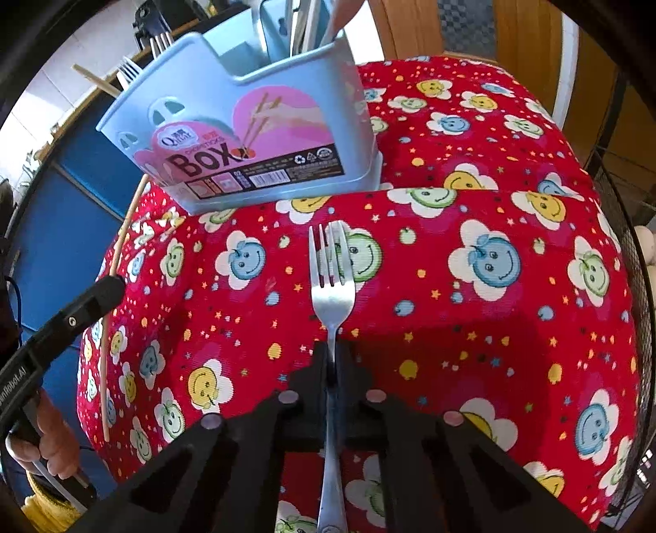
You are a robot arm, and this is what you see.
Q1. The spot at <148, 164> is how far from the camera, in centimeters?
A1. Approx. 14.1 cm

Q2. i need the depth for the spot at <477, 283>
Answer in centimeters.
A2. Approx. 10.7 cm

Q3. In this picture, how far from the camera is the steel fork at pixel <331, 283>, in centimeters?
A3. Approx. 13.3 cm

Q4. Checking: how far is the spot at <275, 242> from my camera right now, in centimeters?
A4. Approx. 15.7 cm

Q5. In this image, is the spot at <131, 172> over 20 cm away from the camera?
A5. Yes

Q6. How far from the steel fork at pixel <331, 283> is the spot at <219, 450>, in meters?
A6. Approx. 0.097 m

